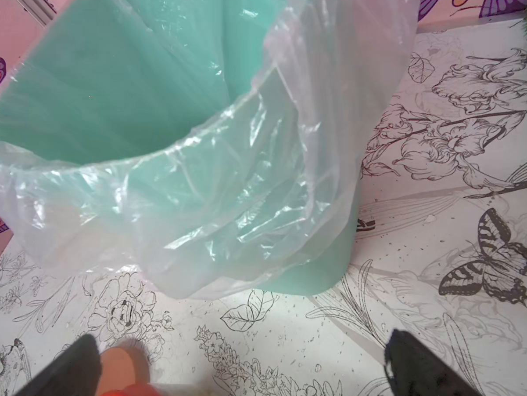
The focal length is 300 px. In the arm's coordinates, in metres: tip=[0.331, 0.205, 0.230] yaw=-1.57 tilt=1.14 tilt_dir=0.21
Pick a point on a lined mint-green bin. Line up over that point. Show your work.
Lined mint-green bin: at (219, 153)
Going straight down, the gripper lands at: (348, 391)
Error right in the picture ≈ 0.006 m (measured parallel to the ground, though from here the point appears left of the landing spot)
Error up in the picture ≈ 0.048 m
Picture right, in the arm's axes = (cos(yaw), sin(yaw)) = (cos(-1.57), sin(-1.57)) = (0.001, -1.000)
Picture up, in the arm's axes = (-sin(yaw), cos(yaw)) = (1.000, 0.001)
Move = error right × picture right + error up × picture up = 0.006 × (0.001, -1.000) + 0.048 × (1.000, 0.001) = (0.048, -0.006) m
Goal = tip + move = (0.331, 0.205) + (0.048, -0.006) = (0.379, 0.199) m
Length of the move = √(0.048² + (-0.006)²) = 0.048 m
Already lined up (within 0.02 m)? 0.048 ≥ 0.02, so no
